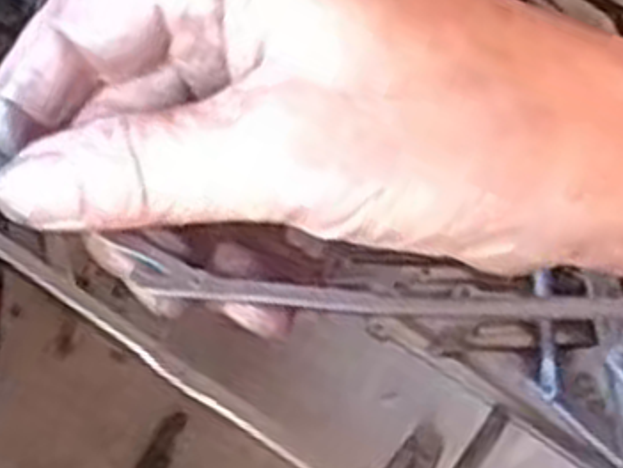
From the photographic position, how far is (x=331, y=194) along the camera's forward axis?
9.15 inches

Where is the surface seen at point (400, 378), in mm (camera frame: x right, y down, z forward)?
(20, 32, 310)

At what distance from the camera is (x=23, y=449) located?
0.290 metres

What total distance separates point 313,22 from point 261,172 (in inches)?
1.06

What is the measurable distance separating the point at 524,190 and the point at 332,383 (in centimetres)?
8.8

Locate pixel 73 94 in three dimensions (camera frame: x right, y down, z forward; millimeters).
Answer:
(-45, -26, 261)

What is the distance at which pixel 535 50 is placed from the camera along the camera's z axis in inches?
9.28

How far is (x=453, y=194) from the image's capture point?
23.3cm

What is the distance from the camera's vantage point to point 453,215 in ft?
0.768

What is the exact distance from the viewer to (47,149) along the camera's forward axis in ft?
0.824

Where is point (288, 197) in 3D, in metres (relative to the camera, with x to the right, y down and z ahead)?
(-0.004, -0.006, 0.234)

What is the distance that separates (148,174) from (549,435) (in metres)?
0.115

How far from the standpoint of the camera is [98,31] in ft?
0.827

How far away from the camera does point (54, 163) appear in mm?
251

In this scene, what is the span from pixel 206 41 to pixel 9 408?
98 mm

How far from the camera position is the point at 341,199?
23.2 cm

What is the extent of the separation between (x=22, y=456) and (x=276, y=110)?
104 mm

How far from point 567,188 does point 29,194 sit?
0.096 m
